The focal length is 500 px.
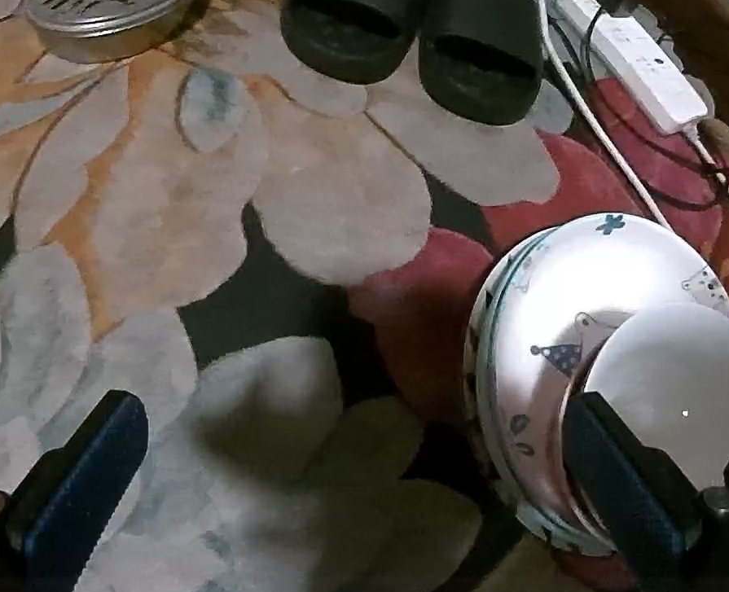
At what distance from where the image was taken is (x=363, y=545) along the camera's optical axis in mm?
230

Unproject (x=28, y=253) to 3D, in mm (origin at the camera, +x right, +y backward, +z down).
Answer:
(-190, -236, -20)

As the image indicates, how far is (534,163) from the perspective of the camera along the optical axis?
0.340 meters

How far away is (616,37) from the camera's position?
39.5cm

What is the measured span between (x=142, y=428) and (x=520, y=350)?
0.194 m

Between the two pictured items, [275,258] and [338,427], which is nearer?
[338,427]

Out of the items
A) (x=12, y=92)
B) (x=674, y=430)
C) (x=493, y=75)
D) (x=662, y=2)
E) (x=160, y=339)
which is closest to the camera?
(x=674, y=430)

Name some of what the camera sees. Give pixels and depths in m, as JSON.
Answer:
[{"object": "rug", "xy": [166, 167], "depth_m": 0.274}]

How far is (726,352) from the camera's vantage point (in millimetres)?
188

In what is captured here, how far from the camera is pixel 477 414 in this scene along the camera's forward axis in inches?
8.78

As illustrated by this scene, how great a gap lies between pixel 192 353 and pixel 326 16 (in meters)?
0.261

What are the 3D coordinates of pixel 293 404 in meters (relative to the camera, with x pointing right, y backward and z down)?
(-0.035, -0.246, 0.055)

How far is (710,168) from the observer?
15.37 inches

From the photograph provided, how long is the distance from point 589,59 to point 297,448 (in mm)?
406

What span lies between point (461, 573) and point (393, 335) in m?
0.137

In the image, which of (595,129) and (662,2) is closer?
(595,129)

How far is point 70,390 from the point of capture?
22.1 centimetres

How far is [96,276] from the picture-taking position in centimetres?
24.3
